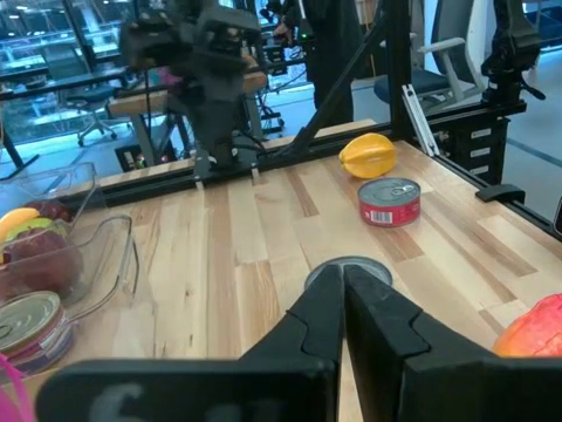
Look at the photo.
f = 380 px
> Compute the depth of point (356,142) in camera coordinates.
0.615m
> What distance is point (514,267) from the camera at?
0.376m
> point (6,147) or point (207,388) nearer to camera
point (207,388)
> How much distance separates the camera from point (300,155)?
0.748m
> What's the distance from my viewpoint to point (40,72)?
3.929m
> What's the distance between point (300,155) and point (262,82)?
1.264m
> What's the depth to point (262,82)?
1.892m
